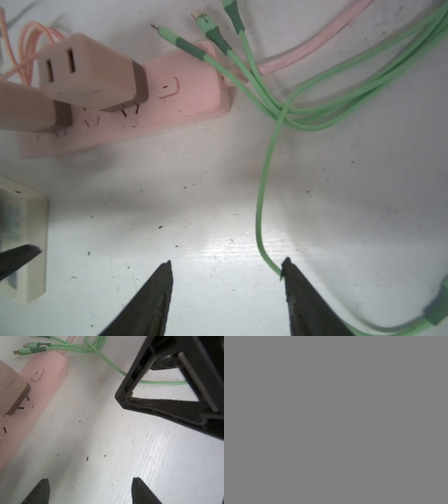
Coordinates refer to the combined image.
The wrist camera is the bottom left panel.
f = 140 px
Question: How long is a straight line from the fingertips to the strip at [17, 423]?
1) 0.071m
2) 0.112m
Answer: 2

